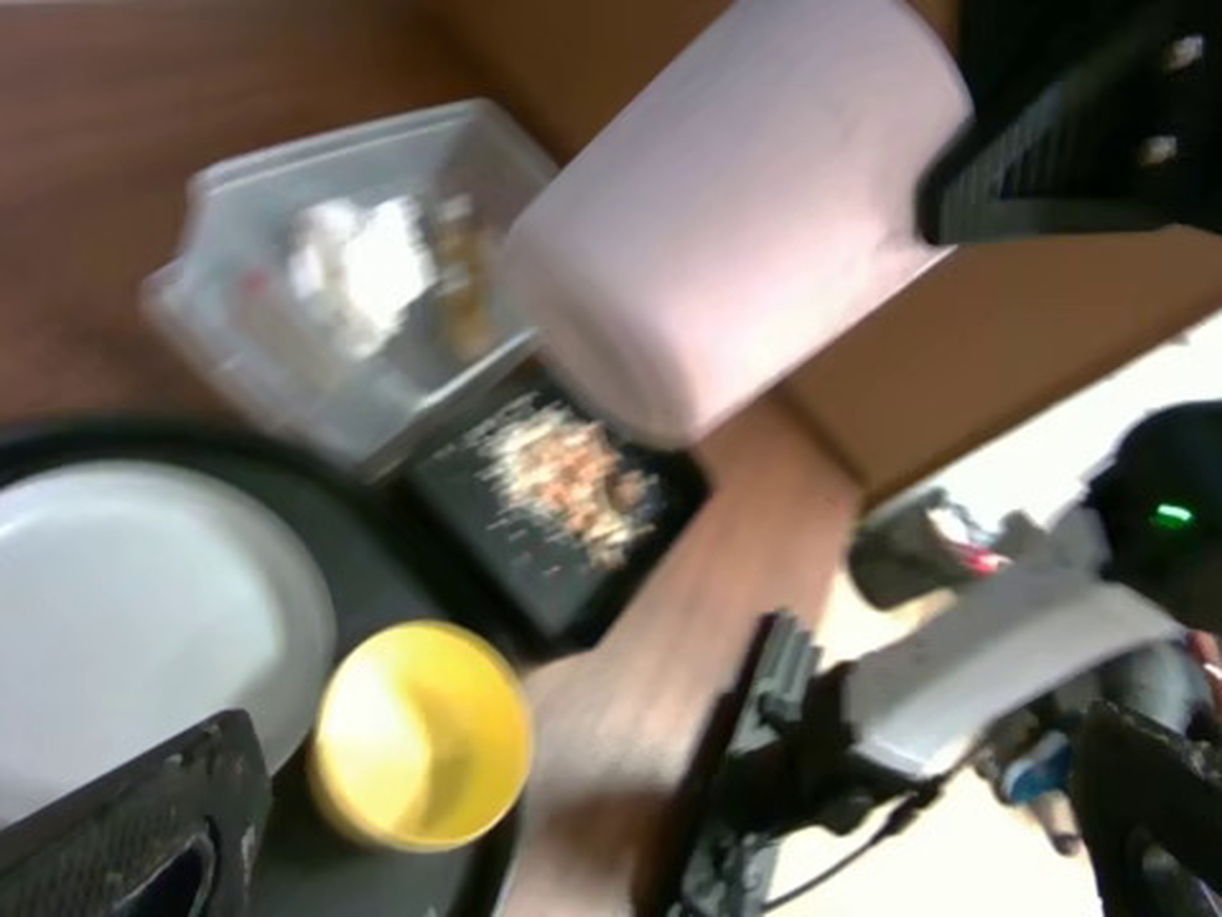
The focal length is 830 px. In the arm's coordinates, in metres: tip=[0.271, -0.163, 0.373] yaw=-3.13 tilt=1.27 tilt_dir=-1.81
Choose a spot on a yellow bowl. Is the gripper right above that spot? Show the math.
Yellow bowl: pixel (426, 737)
Where the gripper would land: below the image
Offset right in the image ≈ 0.125 m
Offset up in the image ≈ 0.163 m
Image right, in the arm's axes = (cos(yaw), sin(yaw)) = (cos(-3.13), sin(-3.13)) = (-1.000, -0.012)
Image up, in the arm's axes = (-sin(yaw), cos(yaw)) = (0.012, -1.000)
Move = offset right × image right + offset up × image up = 0.125 × (-1.000, -0.012) + 0.163 × (0.012, -1.000) = (-0.123, -0.165) m
Goal = tip + move = (0.271, -0.163) + (-0.123, -0.165) = (0.148, -0.328) m
Length of the move = √((-0.123)² + (-0.165)²) = 0.206 m
Lined up (within 0.02 m)? 0.206 ≥ 0.02, so no
